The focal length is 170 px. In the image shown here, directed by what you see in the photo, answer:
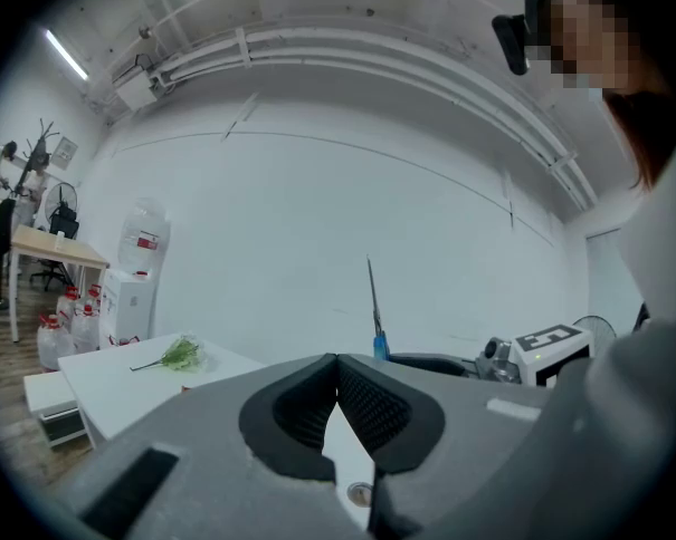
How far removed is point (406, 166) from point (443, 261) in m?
0.701

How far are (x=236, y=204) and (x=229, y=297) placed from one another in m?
0.587

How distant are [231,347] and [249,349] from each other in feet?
0.386

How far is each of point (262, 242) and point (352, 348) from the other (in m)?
0.790

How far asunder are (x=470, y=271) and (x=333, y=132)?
4.550 feet

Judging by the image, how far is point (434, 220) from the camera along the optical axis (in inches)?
38.98

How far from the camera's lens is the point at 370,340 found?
876 mm

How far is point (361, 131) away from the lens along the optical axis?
3.516 feet

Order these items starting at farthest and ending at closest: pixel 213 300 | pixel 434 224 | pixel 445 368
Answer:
pixel 434 224 > pixel 213 300 > pixel 445 368

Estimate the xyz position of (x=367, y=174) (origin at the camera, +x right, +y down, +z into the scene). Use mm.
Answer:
(190, -625, 1013)

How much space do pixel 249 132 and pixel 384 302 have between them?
5.310 ft

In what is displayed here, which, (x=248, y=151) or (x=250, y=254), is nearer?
(x=250, y=254)

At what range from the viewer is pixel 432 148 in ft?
3.556

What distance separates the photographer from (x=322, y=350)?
33.79 inches

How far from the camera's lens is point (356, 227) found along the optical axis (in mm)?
960

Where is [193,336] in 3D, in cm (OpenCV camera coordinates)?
(-52.8, 24.2, 48.0)

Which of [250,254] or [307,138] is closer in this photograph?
[250,254]

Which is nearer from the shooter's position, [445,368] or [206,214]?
[445,368]

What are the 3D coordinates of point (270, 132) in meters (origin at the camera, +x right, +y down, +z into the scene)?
(-0.513, -1.070, 1.045)

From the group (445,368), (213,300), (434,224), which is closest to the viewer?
(445,368)

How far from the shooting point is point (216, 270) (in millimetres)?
891

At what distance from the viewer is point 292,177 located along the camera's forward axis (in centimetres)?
99.0

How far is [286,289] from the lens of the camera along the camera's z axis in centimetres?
89.5
